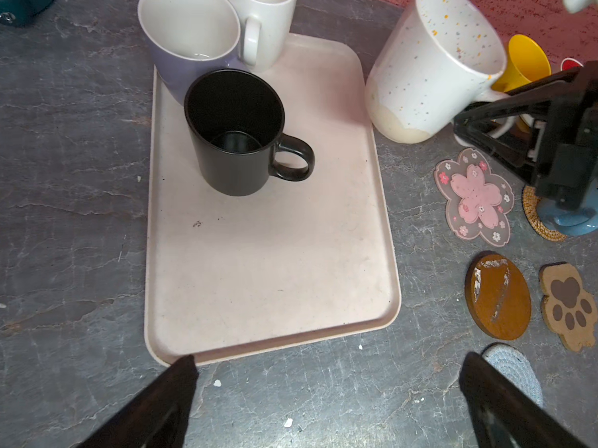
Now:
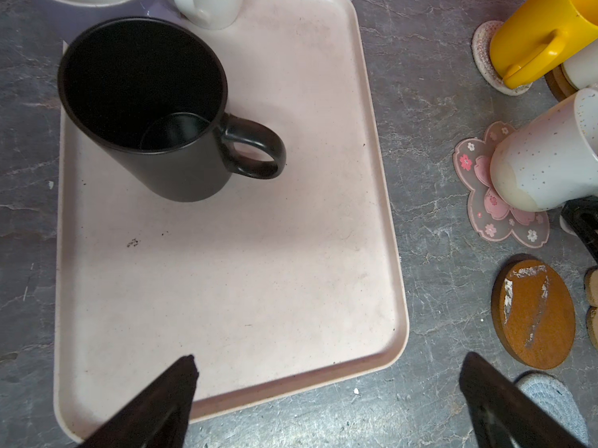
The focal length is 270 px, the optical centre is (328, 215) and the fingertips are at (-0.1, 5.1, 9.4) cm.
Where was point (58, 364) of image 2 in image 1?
[147, 307]
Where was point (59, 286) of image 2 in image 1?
[149, 251]
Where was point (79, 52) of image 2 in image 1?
[195, 89]
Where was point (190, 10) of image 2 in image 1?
[252, 62]
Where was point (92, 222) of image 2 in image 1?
[168, 206]
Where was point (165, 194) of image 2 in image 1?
[220, 189]
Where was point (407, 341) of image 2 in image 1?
[399, 310]
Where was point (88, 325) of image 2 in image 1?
[165, 281]
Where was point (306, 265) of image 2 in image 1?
[323, 248]
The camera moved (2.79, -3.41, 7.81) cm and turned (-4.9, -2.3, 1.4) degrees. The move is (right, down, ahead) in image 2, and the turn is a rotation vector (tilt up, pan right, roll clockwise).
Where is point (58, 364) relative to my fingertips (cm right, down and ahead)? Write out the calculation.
Match in image 1: (147, 307)
Lens distortion: small
With the camera's turn undone = (147, 307) rotated by (4.9, 2.3, -1.4) degrees = (168, 284)
Shift in x = 168 − 58 = 110 px
Pixels from centre = 168 − 328 = -160 px
Depth = (focal length × move right − pixels from centre × move ahead) ÷ shift = (270 × 2.79 − (-160) × 7.81) ÷ 110 = (753.3 − (-1249.6)) ÷ 110 = 2002.9 ÷ 110 = 18.2 cm
Right of the camera ≈ -18.3 cm
Down from the camera ≈ 9.4 cm
Offset = (right, down, depth) − fingertips = (-18.3, 9.4, 18.2) − (-0.1, 5.1, 9.4) = (-18.2, 4.3, 8.8) cm
Between the fingers? no
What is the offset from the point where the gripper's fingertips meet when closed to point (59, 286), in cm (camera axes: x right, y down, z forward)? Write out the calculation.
Match in image 1: (149, 251)
Lens distortion: small
With the camera's turn undone = (149, 251) rotated by (4.9, 2.3, -1.4) degrees = (166, 231)
Shift in x = 166 − 59 = 107 px
Pixels from centre = 166 − 328 = -162 px
Depth = (focal length × move right − pixels from centre × move ahead) ÷ shift = (270 × 2.79 − (-162) × 7.81) ÷ 107 = (753.3 − (-1265.22)) ÷ 107 = 2018.52 ÷ 107 = 18.9 cm
Right of the camera ≈ -18.9 cm
Down from the camera ≈ 4.7 cm
Offset = (right, down, depth) − fingertips = (-18.9, 4.7, 18.9) − (-0.1, 5.1, 9.4) = (-18.8, -0.4, 9.5) cm
Between the fingers? no
